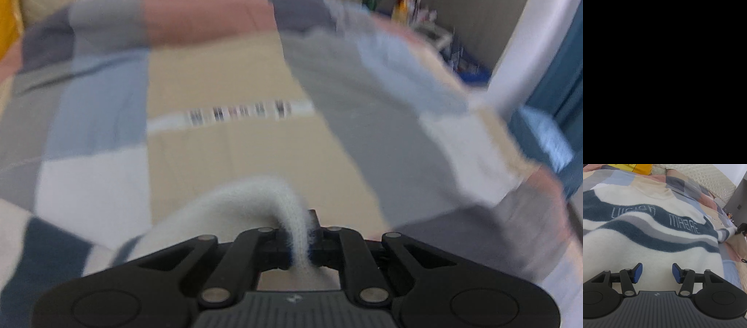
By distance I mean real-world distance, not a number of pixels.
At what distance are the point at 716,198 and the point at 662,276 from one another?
131.8 cm

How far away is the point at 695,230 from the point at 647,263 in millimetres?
238

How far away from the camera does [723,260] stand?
33.4cm

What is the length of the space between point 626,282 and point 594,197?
30.5cm

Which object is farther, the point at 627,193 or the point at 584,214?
the point at 627,193

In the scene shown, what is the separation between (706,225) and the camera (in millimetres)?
409

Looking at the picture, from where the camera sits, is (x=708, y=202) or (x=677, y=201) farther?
(x=708, y=202)

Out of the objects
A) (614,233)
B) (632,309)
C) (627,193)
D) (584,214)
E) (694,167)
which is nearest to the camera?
(632,309)

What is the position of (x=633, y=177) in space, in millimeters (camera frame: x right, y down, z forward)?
(-209, -487, 506)

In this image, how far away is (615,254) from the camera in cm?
13.5

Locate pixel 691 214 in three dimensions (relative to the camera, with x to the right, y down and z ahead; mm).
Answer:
(122, -141, 406)

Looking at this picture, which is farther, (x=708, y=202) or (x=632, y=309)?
(x=708, y=202)

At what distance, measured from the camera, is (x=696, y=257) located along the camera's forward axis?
0.24 metres

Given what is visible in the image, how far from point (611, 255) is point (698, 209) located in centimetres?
64.5

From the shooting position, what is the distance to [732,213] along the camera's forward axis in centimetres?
122.0

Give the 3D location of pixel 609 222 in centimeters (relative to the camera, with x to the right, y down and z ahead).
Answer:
(-9.9, -4.3, 14.5)

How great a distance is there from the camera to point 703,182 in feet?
2.89

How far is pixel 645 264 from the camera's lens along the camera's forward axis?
17.4 centimetres

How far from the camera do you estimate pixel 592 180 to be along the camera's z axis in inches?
12.29

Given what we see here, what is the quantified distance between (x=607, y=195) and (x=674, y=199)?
0.30 meters

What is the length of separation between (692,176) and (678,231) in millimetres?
973

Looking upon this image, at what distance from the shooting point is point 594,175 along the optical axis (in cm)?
35.2

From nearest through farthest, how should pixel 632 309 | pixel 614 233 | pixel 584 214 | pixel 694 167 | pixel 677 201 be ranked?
pixel 632 309, pixel 614 233, pixel 584 214, pixel 677 201, pixel 694 167
